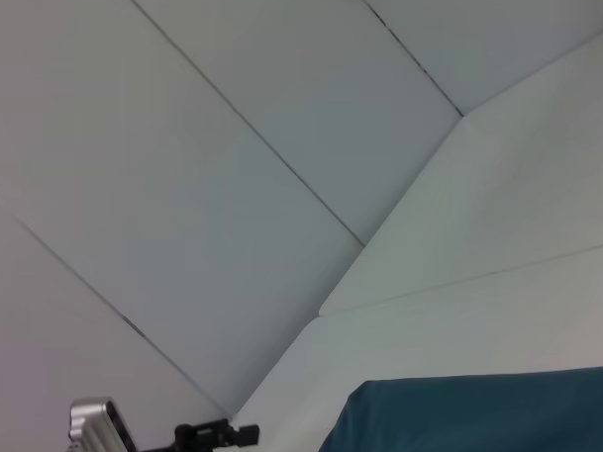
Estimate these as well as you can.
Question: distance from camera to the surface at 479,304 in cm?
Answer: 62.0 cm

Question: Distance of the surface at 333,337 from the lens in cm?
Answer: 85.7 cm

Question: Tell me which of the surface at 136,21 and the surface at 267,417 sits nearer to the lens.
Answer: The surface at 267,417

